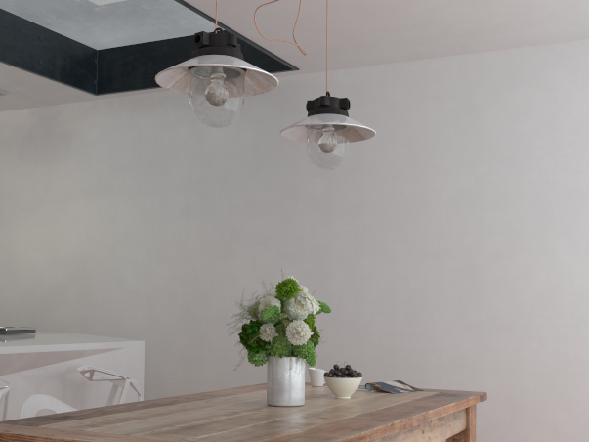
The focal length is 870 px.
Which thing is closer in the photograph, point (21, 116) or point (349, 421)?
point (349, 421)

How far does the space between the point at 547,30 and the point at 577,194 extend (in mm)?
855

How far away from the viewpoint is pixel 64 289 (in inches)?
237

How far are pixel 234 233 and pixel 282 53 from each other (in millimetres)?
1189

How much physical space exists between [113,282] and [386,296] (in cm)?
195

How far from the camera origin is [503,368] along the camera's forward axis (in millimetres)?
4649

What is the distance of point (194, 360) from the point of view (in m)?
5.49

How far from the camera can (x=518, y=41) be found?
469cm

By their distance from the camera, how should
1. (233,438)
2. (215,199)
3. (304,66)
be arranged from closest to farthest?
(233,438), (304,66), (215,199)

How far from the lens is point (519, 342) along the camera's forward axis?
4626 millimetres

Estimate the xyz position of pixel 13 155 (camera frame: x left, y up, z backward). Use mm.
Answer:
(2060, 474, -6341)

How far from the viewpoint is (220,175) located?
555 centimetres

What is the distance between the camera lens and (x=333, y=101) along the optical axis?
3.35 meters

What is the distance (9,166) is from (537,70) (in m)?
3.79

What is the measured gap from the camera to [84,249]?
5970 mm

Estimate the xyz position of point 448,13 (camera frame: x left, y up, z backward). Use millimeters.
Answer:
(-747, 1003, -4261)

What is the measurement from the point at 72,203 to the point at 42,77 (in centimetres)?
97

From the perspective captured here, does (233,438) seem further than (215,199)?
No

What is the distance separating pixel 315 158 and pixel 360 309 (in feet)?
6.20

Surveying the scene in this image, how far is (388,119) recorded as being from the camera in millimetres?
5082

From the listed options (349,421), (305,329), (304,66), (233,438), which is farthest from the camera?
(304,66)

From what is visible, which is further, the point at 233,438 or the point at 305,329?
the point at 305,329

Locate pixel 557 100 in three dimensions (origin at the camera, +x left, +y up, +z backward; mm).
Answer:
(-1398, 640, -4671)
